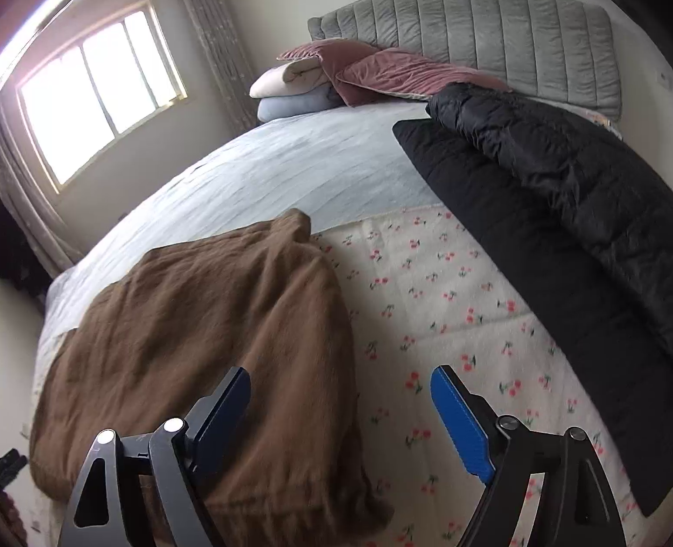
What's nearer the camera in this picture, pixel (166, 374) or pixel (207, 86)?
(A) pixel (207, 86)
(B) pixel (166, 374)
(B)
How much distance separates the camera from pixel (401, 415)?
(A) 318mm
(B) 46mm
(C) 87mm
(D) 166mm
(D)
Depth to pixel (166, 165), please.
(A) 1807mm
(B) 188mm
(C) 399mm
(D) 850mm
(A)
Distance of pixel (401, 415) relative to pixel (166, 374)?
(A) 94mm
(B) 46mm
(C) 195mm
(C)
